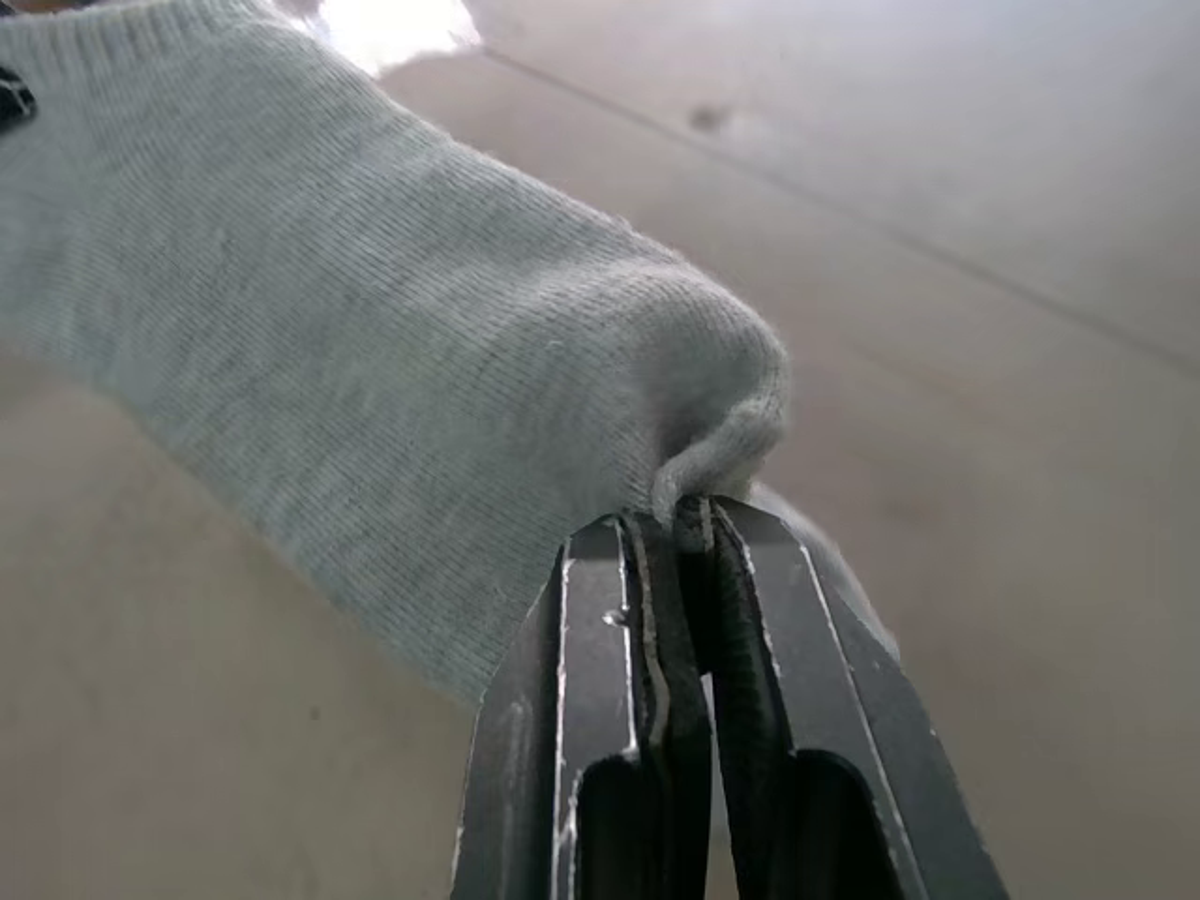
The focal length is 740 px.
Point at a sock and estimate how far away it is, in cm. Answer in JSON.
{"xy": [419, 360], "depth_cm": 11.4}
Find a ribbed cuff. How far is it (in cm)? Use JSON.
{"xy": [102, 38], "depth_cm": 13.7}
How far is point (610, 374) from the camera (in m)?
0.098
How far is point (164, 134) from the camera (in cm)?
13.5
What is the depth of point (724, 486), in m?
0.095
